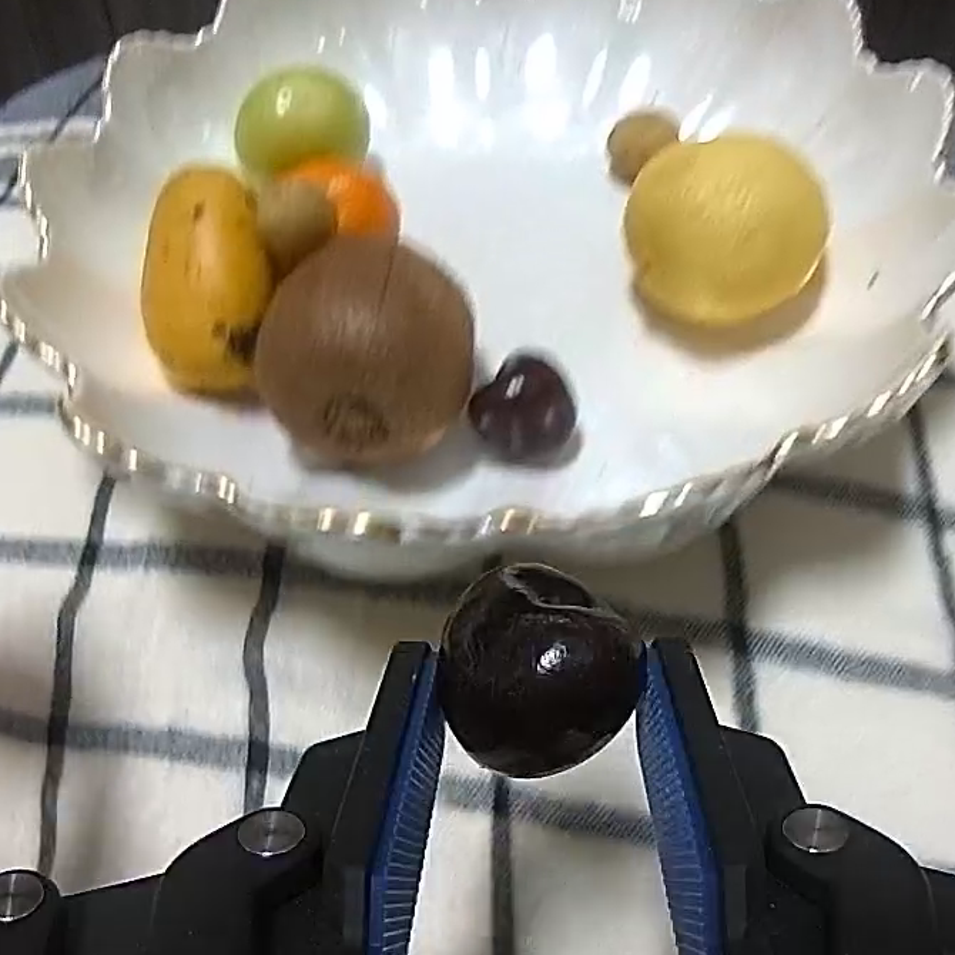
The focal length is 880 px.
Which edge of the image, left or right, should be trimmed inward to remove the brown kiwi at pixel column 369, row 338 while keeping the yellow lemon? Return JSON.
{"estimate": "left"}
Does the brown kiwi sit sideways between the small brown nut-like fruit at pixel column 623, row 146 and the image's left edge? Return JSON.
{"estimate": "yes"}
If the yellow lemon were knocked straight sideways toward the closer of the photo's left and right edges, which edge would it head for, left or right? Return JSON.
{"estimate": "right"}
